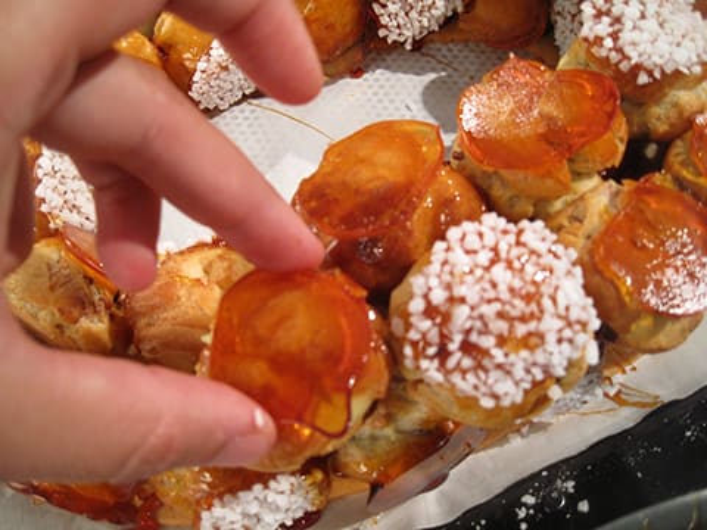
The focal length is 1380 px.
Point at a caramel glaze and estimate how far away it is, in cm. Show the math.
Pixel: (533, 115)
Opposite edges: (460, 128), (617, 99)
Size in the image = √((617 − 460)² + (128 − 99)²) = 160 px
Real size ≈ 3.9 cm
Distance = focal length × real size / size in the image = 1380 × 3.9 / 160 = 33.6 cm
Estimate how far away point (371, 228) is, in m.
0.32
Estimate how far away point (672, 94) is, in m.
0.35
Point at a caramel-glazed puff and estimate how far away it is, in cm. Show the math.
Pixel: (494, 323)
Opposite edges: (439, 412), (550, 231)
Size in the image = √((550 − 439)² + (412 − 231)²) = 212 px
Real size ≈ 4.6 cm
Distance = focal length × real size / size in the image = 1380 × 4.6 / 212 = 29.9 cm
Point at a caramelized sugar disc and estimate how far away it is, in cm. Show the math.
Pixel: (293, 345)
Opposite edges: (236, 283), (349, 415)
Size in the image = √((349 − 236)² + (415 − 283)²) = 174 px
Real size ≈ 3.7 cm
Distance = focal length × real size / size in the image = 1380 × 3.7 / 174 = 29.3 cm
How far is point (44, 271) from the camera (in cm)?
34.2
